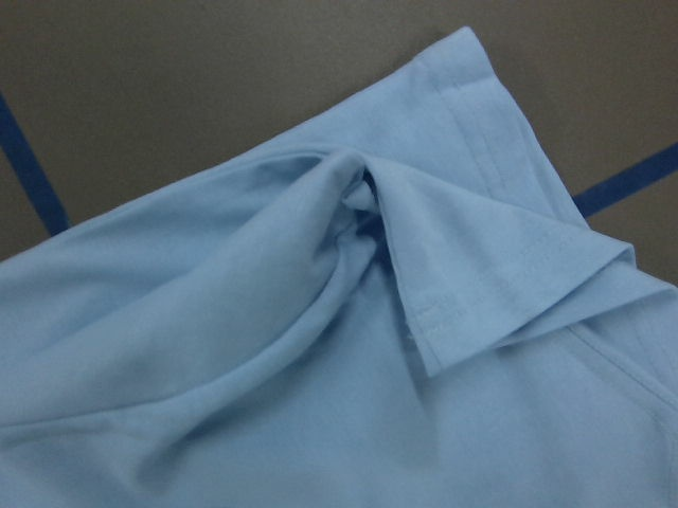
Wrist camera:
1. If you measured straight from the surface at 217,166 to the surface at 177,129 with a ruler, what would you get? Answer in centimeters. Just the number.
2.6
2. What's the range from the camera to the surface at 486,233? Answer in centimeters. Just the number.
17.8
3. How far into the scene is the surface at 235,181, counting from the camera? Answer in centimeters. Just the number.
17.6
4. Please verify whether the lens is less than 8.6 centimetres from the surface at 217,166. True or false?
False
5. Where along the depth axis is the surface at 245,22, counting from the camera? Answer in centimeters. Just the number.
18.9
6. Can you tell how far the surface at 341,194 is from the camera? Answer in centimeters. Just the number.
16.9
